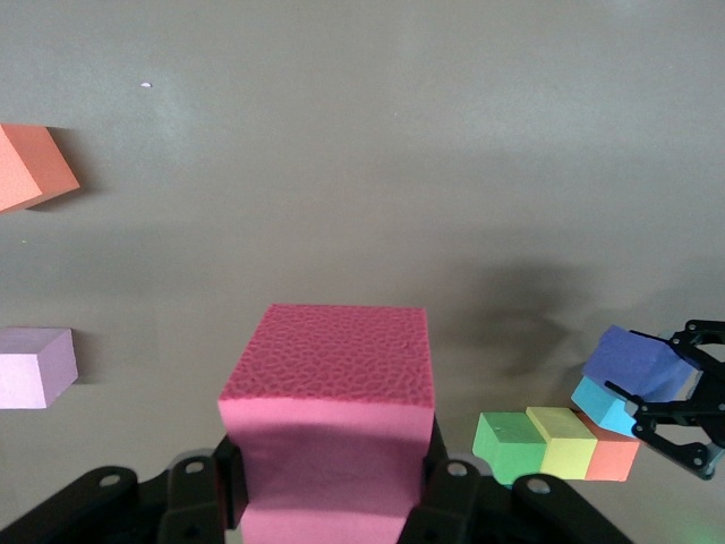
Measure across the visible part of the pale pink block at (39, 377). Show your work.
True size ~ 8.2 cm
Endpoints: (39, 328), (39, 408)
Apparent size = 408 - 328 = 80 px
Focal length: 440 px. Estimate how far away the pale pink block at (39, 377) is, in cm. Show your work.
Distance from the camera = focal length * true size / apparent size = 440 * 8.2 / 80 = 45.1 cm
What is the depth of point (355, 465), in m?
0.127
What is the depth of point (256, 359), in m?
0.136
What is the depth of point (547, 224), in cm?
49.3
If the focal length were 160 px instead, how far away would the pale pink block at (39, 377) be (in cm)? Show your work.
Distance from the camera = focal length * true size / apparent size = 160 * 8.2 / 80 = 16.4 cm
